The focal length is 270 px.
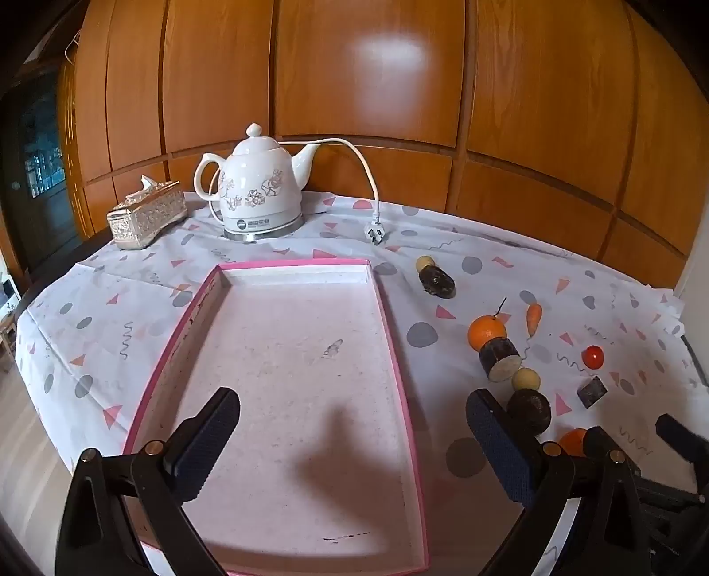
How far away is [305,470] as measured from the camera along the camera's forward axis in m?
0.155

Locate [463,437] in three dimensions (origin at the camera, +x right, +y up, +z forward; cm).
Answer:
(8.4, -9.7, 17.5)

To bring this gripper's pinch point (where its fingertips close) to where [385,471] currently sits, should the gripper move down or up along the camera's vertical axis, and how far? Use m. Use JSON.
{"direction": "down", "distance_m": 0.073}

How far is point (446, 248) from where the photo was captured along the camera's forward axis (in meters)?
0.423

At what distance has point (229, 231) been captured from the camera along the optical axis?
436 millimetres

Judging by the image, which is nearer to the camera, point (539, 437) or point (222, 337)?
point (539, 437)

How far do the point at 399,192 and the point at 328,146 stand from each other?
0.171 m

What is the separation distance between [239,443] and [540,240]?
1.934 ft

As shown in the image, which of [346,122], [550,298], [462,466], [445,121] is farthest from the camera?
[346,122]

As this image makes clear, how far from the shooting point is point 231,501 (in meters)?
0.130

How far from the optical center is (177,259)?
1.245ft

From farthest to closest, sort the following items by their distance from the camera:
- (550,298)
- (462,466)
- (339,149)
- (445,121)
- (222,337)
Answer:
(339,149)
(445,121)
(550,298)
(222,337)
(462,466)

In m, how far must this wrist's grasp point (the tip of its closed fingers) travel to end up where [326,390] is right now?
0.084

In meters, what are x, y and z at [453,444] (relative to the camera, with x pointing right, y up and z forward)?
(0.074, -0.099, 0.171)

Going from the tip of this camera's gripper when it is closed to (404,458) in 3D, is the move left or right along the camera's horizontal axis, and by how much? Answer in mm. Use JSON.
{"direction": "right", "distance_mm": 34}

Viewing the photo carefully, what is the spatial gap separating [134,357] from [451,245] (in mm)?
481

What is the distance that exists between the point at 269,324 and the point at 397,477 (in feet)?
0.606

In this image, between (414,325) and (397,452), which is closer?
(397,452)

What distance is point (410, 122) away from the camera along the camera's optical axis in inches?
16.05

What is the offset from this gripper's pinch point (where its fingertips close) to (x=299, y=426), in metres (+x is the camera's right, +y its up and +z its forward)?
(-0.037, -0.050, 0.050)

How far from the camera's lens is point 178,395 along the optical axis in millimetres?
188

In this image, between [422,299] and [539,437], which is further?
[422,299]

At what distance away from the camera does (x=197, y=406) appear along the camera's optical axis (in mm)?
183

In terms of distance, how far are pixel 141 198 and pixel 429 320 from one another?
0.583m

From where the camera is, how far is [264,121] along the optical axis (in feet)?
1.524

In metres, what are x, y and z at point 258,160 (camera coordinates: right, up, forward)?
(-0.148, 0.235, 0.367)

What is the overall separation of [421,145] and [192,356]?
500 millimetres
